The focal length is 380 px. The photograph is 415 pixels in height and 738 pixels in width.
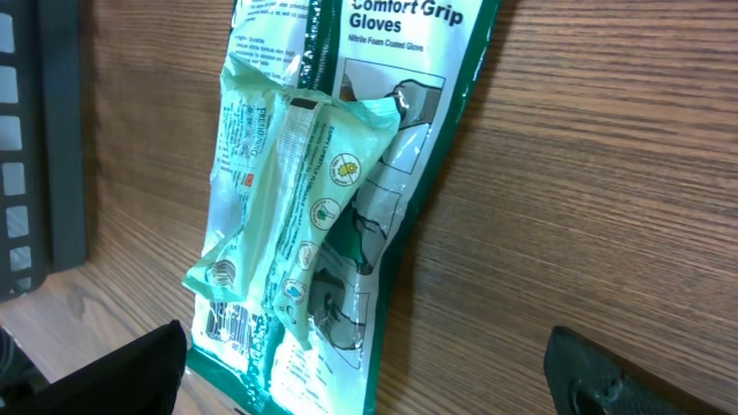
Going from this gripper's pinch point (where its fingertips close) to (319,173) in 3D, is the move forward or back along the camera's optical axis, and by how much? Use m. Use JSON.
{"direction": "forward", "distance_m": 0.052}

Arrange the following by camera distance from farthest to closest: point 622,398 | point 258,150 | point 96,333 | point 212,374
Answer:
1. point 96,333
2. point 212,374
3. point 258,150
4. point 622,398

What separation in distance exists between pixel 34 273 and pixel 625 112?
440mm

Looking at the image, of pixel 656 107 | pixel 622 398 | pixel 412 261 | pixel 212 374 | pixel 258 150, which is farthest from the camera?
pixel 212 374

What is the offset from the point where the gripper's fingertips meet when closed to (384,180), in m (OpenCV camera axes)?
(0.008, -0.046, 0.058)

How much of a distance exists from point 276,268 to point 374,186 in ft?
0.18

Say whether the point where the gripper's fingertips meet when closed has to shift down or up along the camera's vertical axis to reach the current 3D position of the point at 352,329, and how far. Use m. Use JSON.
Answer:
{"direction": "down", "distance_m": 0.021}

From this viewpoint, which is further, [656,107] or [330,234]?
[330,234]

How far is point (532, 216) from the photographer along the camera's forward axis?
143 mm

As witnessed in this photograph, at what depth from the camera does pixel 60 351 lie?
446mm

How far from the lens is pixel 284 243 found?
0.514ft

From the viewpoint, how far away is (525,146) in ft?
0.46

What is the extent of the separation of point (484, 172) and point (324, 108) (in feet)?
0.23

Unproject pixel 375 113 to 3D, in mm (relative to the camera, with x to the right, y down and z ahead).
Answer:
(4, -36, 146)

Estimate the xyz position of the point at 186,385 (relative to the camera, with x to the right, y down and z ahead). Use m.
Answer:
(-0.144, 0.144, 0.299)

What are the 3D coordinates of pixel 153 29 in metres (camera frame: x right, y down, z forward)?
(-0.147, -0.123, 0.257)

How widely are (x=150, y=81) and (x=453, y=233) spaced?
0.24m

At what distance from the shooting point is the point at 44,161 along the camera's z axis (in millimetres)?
309

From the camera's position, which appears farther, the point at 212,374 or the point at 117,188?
the point at 117,188

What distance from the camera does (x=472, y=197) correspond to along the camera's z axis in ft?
0.51

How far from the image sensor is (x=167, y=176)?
27.1 cm

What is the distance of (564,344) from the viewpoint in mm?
87

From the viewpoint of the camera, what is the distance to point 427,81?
0.14m

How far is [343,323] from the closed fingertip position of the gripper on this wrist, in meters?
0.08

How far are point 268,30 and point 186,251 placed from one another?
17.0 cm

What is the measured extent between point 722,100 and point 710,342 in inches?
2.99

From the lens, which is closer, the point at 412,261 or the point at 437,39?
the point at 437,39
